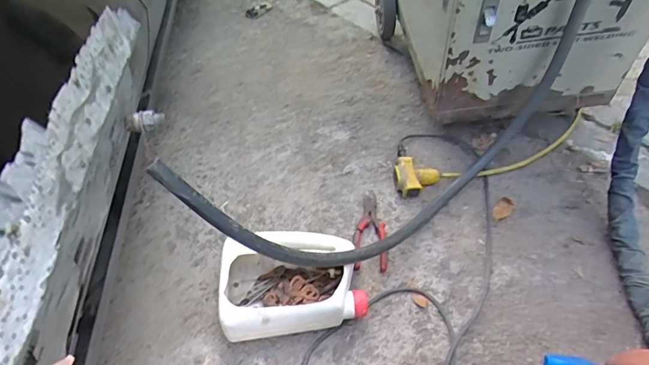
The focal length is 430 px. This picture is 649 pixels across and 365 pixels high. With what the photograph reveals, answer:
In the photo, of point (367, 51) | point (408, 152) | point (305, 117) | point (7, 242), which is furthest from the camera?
point (367, 51)

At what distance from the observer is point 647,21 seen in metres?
0.759

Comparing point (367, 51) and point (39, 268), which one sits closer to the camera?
point (39, 268)

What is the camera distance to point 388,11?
3.867 feet

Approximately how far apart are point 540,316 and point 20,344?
0.727 meters

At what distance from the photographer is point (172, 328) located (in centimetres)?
73.2

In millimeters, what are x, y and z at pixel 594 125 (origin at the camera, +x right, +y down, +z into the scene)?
(613, -129, 985)

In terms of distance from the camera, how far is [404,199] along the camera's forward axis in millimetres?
873

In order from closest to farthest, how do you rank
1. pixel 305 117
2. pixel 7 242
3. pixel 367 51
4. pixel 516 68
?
pixel 7 242 < pixel 516 68 < pixel 305 117 < pixel 367 51

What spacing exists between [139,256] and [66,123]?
51.1 cm

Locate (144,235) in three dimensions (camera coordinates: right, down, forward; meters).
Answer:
(-0.358, 0.104, 0.861)

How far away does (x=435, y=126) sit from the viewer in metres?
0.989

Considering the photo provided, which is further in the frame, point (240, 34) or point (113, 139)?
point (240, 34)

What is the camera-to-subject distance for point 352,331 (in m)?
0.714

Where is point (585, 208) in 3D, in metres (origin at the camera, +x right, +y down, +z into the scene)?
(0.522, 0.051, 0.865)

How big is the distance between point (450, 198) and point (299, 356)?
1.396 ft

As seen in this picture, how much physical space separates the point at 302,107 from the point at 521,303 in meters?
0.651

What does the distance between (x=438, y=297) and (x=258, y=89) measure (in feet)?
2.281

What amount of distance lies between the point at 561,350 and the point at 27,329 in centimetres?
72.7

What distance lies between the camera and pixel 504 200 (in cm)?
87.1

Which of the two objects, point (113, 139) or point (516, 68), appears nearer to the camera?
point (113, 139)

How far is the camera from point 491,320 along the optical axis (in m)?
0.720

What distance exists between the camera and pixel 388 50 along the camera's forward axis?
1.225 m
